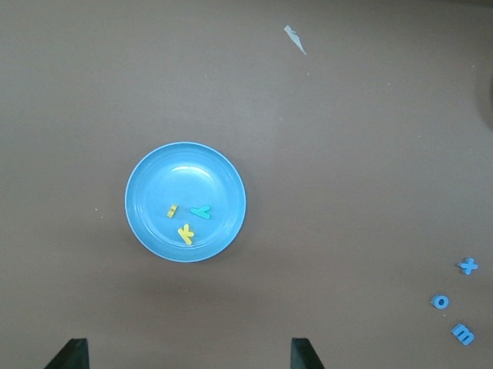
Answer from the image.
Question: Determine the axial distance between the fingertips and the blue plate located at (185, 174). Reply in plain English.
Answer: The blue plate is 41.9cm ahead.

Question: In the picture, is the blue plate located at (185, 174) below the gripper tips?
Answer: No.

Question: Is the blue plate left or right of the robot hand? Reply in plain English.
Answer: Left, I think.

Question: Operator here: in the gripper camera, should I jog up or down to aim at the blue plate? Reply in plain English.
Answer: Up, in the camera frame.

